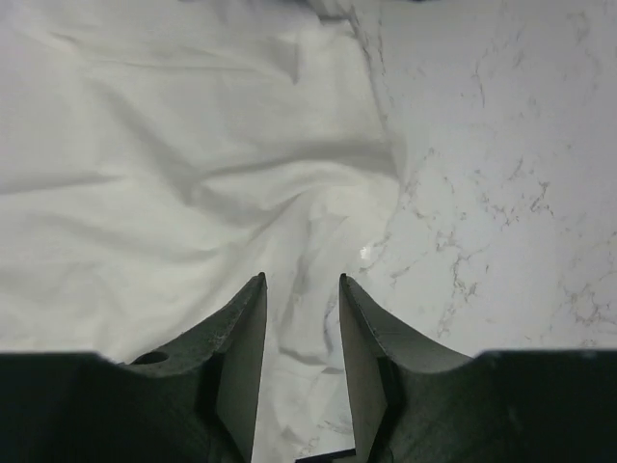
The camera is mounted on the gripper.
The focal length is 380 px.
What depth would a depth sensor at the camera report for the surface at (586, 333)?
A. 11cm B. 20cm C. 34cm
C.
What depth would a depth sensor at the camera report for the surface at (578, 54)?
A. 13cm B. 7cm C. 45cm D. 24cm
D.
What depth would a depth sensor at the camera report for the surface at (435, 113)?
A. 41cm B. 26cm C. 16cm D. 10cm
B.
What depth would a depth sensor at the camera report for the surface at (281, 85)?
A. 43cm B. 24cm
B.
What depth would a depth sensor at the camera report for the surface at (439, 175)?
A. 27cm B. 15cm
A.
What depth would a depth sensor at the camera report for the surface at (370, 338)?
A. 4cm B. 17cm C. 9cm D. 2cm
C.
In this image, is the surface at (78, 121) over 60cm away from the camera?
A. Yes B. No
B.
